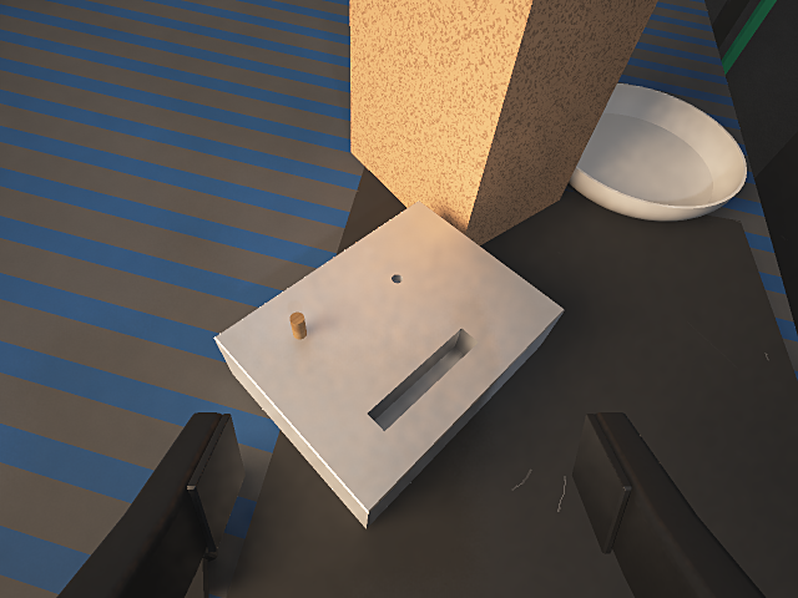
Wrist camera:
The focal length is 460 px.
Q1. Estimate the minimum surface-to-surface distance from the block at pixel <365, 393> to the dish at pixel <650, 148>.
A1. 100 mm

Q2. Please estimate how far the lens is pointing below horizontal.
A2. 55°

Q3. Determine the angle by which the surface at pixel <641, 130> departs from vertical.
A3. 90°

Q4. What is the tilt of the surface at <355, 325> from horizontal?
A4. 0°

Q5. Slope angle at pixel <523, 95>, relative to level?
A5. 90°

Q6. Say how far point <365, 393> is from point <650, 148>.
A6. 276 mm

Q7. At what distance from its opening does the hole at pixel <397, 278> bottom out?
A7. 4 mm

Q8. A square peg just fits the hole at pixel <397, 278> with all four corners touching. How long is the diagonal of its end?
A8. 5 mm

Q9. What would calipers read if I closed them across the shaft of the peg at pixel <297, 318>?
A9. 5 mm

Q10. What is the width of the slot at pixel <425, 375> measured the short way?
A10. 9 mm

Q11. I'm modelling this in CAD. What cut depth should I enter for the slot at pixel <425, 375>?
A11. 16 mm

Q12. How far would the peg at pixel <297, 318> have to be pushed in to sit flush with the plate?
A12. 11 mm

